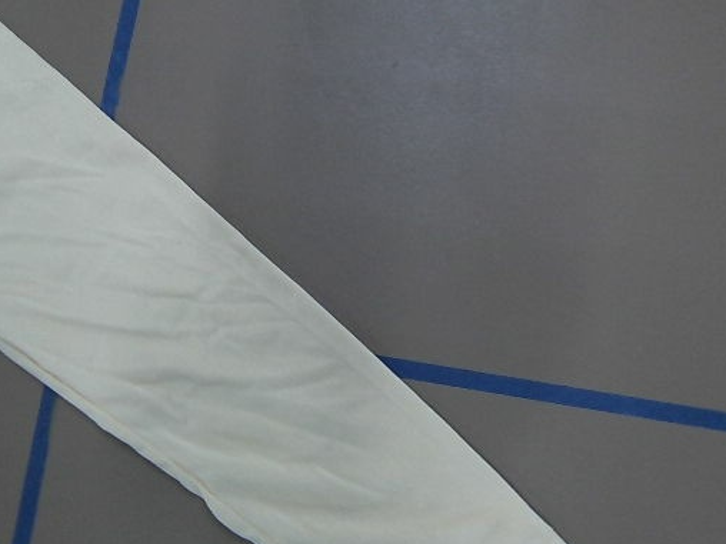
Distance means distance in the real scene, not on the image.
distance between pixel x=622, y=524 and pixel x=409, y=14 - 298 mm
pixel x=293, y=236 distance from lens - 363 mm
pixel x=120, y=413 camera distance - 353 mm
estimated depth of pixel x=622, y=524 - 345 mm
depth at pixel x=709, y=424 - 350 mm
